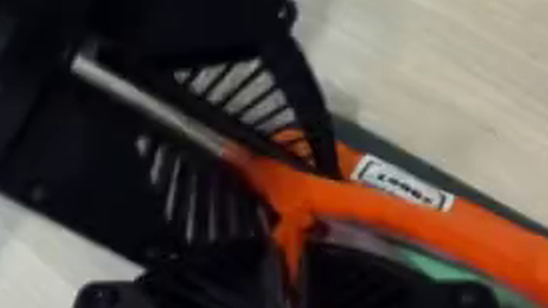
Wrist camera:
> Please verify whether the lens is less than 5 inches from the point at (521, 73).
no
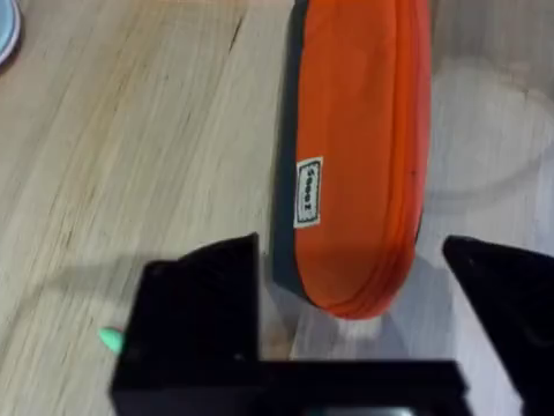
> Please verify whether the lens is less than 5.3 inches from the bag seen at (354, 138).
no
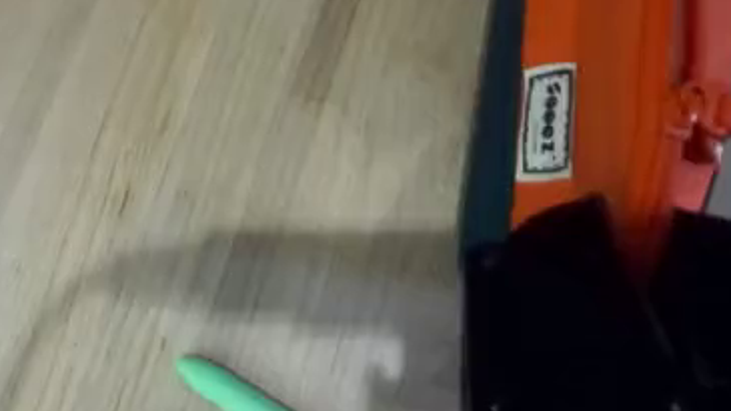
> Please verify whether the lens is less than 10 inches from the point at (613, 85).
yes
